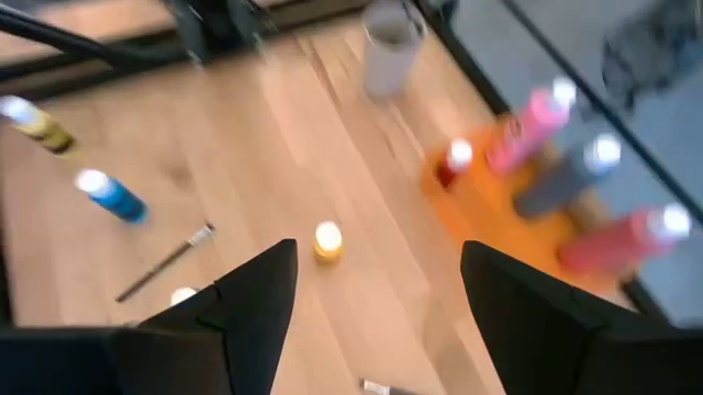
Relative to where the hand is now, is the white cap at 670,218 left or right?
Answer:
Right, I think.
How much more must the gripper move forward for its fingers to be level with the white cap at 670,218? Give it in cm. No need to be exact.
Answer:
It's 23 centimetres.
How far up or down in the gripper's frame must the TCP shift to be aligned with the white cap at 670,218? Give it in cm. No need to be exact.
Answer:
Move 9 centimetres down.
